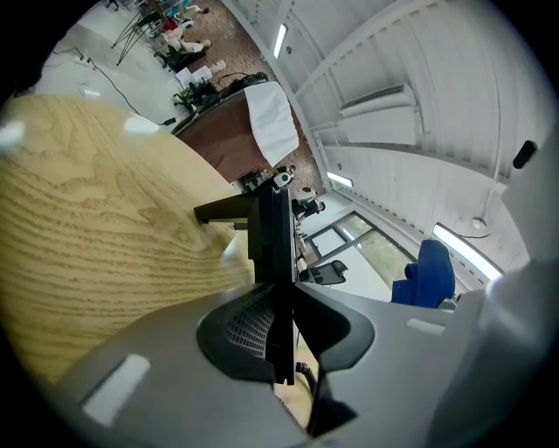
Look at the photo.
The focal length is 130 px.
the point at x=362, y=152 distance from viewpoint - 2.56m
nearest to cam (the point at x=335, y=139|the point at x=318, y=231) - the point at x=335, y=139
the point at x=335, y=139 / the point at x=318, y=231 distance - 2.61m
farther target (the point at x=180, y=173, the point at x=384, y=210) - the point at x=384, y=210
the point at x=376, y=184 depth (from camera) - 2.66m
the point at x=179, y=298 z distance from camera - 0.07m
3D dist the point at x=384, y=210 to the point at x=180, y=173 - 3.76m
